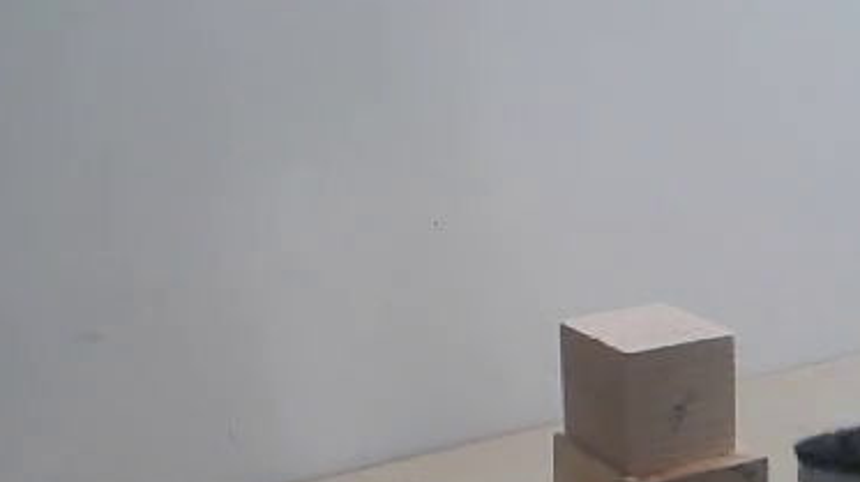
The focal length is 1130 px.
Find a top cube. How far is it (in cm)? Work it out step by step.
Position in the image: (651, 370)
Edges: (563, 390), (734, 390)
Size in the image = 734 - 563 = 171 px
Actual size ≈ 6.7 cm
Distance from the camera = focal length × actual size / size in the image = 1130 × 6.7 / 171 = 44.3 cm
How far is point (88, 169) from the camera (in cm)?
67.0
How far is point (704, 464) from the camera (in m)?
0.43
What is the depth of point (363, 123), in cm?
73.3
